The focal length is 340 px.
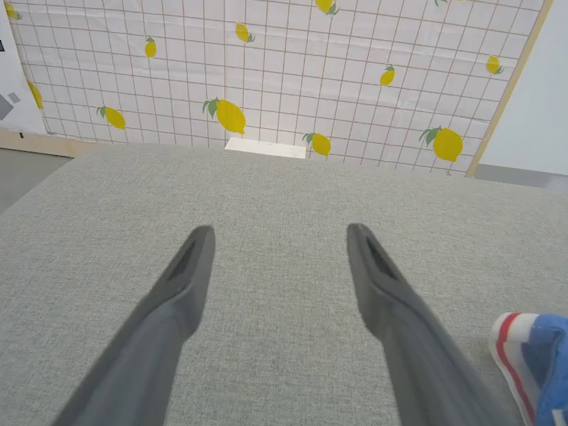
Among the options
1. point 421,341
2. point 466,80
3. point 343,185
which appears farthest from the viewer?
point 466,80

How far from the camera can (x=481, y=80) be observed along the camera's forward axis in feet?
2.69

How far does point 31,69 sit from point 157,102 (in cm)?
36.5

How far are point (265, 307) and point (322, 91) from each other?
739mm

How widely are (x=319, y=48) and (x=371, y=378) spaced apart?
77.6 centimetres

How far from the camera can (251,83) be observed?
2.827 ft

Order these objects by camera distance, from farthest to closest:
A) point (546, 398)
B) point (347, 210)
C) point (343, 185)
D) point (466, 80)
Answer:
point (466, 80) > point (343, 185) > point (347, 210) > point (546, 398)

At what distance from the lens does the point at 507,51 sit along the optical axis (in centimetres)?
77.8

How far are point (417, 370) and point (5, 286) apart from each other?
29.2 centimetres

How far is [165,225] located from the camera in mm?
302

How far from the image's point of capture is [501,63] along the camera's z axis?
79.4 centimetres

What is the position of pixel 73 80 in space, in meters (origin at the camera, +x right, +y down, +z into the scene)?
(-0.585, -0.371, 0.888)

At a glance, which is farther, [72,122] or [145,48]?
[72,122]

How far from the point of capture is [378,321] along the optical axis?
0.08m

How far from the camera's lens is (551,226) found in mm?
359

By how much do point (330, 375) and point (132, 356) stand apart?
0.17 meters

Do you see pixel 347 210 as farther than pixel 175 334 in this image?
Yes

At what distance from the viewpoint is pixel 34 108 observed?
37.34 inches

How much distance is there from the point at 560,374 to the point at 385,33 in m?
0.78

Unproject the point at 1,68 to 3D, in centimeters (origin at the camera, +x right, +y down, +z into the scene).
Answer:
(-79.9, -41.0, 87.6)

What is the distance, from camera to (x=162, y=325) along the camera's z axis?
0.247 ft

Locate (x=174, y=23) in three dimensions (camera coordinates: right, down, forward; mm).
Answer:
(-266, -461, 787)
